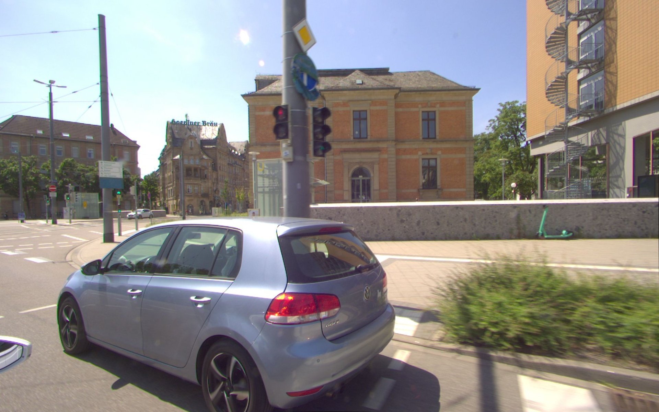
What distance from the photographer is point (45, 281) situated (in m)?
7.75

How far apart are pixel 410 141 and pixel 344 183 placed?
22.8ft

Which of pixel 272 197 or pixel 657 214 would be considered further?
pixel 272 197

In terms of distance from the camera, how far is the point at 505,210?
12041 mm

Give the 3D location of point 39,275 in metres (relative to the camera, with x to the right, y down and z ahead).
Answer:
(-7.17, 1.51, 8.33)

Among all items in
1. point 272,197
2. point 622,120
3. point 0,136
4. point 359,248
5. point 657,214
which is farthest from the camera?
point 0,136

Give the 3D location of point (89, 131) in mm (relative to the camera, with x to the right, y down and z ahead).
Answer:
(-52430, -16886, 73487)

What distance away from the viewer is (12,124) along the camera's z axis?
64828 millimetres

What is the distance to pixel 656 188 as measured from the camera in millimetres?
18487

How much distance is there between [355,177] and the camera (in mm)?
35471

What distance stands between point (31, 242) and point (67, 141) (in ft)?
225

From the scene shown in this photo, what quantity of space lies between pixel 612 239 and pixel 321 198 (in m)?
21.5

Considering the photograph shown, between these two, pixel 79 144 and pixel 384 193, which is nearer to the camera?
pixel 384 193

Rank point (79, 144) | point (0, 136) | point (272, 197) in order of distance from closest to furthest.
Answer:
point (272, 197), point (0, 136), point (79, 144)

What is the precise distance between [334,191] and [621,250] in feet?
71.6

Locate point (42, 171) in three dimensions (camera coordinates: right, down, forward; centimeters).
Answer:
(-5708, -786, 6698)

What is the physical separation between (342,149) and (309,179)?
78.9 ft

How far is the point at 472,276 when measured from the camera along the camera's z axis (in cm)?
677

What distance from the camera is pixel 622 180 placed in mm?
23940

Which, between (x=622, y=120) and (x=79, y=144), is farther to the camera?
(x=79, y=144)

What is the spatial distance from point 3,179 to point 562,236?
78910 millimetres

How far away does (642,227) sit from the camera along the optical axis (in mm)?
11335

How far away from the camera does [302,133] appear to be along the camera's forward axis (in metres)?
5.65
